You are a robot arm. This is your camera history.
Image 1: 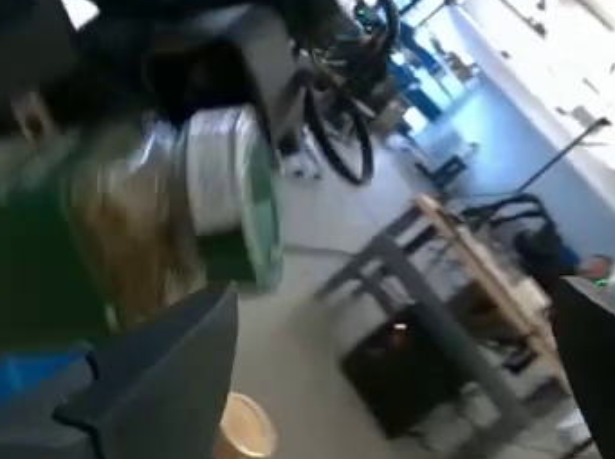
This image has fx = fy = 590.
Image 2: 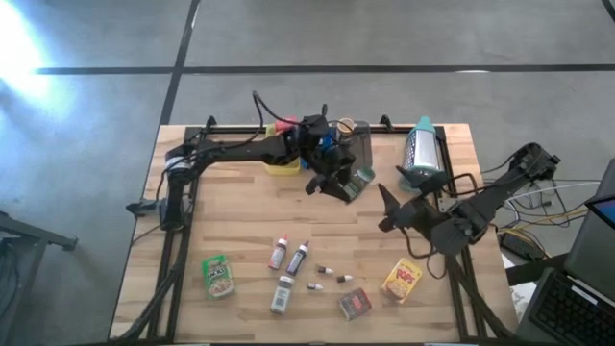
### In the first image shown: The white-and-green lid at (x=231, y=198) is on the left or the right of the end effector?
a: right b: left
b

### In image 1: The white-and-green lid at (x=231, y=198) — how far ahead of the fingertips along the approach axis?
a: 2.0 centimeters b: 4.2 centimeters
a

